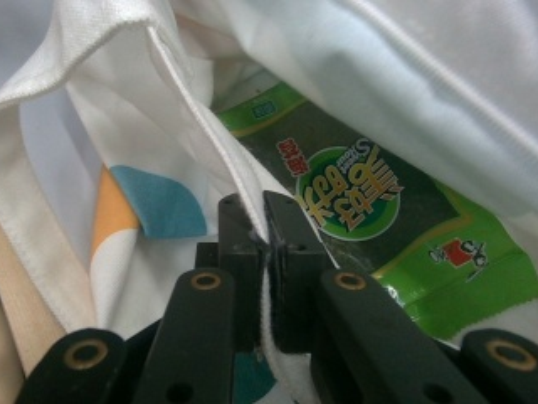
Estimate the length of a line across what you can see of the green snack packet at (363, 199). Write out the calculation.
Actual span: about 15.6 cm
Edges: (240, 104), (505, 309)
Span in the image = sqrt((505 - 240)^2 + (309 - 104)^2) = 335 px
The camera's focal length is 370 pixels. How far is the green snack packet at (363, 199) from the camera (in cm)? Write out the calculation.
Depth = focal length * actual span / span in the image = 370 * 15.6 / 335 = 17.2 cm
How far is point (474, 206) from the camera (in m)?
0.17
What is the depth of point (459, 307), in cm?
15.8
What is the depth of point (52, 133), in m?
0.22
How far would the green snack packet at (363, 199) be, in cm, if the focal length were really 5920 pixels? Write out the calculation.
Depth = focal length * actual span / span in the image = 5920 * 15.6 / 335 = 275.7 cm
